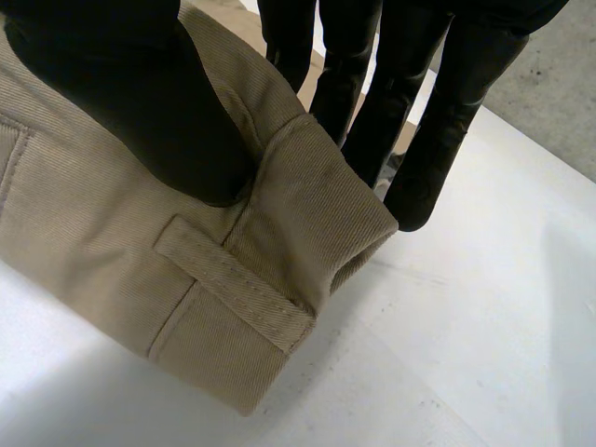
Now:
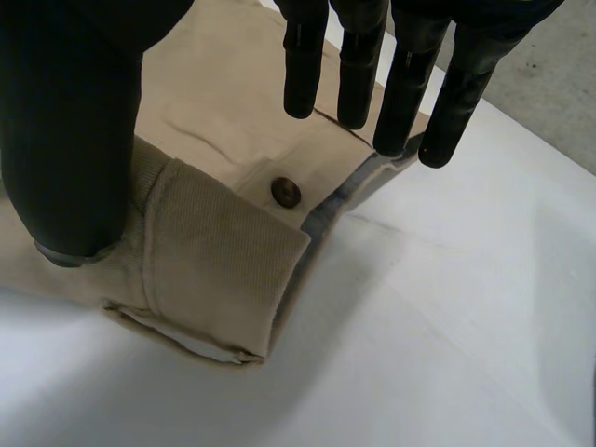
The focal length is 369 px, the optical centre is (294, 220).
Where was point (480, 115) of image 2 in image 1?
[480, 125]
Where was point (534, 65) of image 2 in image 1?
[538, 72]
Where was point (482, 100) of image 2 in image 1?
[484, 108]
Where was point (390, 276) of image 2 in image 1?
[376, 325]
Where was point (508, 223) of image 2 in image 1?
[513, 250]
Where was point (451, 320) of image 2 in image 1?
[447, 380]
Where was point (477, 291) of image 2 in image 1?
[478, 339]
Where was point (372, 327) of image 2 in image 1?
[349, 397]
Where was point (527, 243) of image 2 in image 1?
[535, 273]
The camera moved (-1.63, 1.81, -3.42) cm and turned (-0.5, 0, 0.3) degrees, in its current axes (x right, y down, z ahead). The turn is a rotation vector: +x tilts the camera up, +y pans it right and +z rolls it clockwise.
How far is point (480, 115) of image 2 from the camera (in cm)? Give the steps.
In image 1: (480, 125)
Lens distortion: small
Without the rotation = (480, 125) rotated by (0.5, 0, -0.3) degrees = (480, 121)
Parallax in y = 121 - 115 = 6 px, too small to triangulate
Depth ≈ 53.6 cm
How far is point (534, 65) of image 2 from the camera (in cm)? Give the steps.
In image 1: (538, 72)
Lens distortion: small
Without the rotation = (538, 72) rotated by (0.5, 0, -0.3) degrees = (538, 67)
Parallax in x = 538 - 534 = 4 px, too small to triangulate
Depth ≈ 56.9 cm
